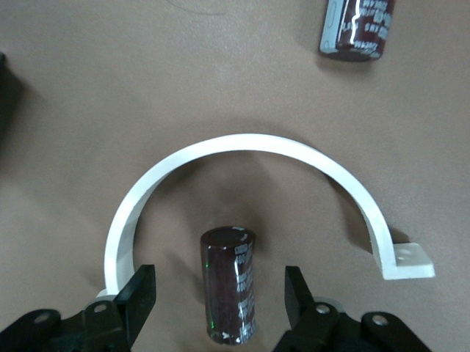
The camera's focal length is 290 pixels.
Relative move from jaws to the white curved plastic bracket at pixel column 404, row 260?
right by 100 mm / up by 19 mm / back by 11 mm
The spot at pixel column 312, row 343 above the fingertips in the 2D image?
no
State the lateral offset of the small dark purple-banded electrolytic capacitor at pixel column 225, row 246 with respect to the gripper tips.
right by 4 mm
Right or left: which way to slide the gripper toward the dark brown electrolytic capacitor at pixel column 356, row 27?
right
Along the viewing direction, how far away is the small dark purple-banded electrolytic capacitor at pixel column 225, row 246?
152 mm
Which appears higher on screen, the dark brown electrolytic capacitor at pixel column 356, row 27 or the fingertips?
the dark brown electrolytic capacitor at pixel column 356, row 27
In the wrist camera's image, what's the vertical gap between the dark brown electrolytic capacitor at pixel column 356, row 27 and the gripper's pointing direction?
up by 132 mm
